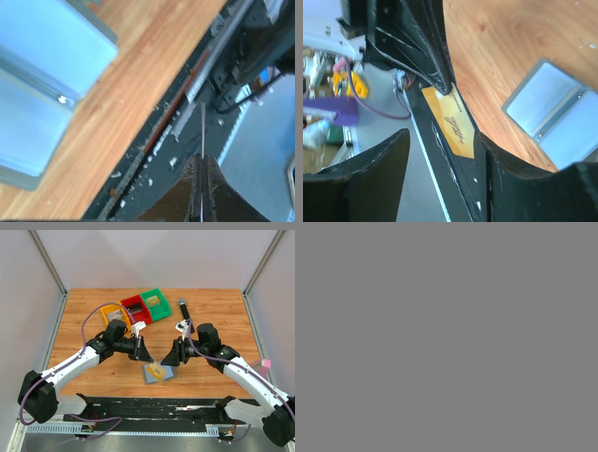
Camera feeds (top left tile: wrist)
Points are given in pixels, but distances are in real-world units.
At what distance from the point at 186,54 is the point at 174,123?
0.09m

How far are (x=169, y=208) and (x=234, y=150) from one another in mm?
442

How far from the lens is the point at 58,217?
11.93 inches

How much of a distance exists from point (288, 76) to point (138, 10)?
41.6cm

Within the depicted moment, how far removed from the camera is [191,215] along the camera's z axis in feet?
0.25

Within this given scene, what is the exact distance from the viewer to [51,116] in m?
0.28

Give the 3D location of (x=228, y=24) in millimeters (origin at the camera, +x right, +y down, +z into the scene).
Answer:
(123, -131, 475)

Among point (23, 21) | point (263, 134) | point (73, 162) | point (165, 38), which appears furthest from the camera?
point (263, 134)

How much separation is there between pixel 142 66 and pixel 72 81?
99 mm

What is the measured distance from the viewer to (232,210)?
0.259 feet

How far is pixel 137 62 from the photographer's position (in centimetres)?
35.6

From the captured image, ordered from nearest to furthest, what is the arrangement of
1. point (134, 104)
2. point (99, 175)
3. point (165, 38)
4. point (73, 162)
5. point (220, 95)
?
point (73, 162) < point (99, 175) < point (134, 104) < point (165, 38) < point (220, 95)

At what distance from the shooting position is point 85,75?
0.943 ft

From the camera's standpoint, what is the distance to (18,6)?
24.2cm

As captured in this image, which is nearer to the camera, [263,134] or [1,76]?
[1,76]

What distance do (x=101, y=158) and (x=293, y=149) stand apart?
51.6 cm

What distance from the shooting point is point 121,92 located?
0.34 m

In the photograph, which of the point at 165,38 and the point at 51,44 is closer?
the point at 51,44

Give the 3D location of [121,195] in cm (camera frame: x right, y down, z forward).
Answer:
(-2.7, 9.3, 35.8)

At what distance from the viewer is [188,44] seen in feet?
1.35

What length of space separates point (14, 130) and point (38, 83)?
40 mm

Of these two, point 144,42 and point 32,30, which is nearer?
point 32,30

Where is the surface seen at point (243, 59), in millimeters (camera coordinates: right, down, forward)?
(147, -78, 474)
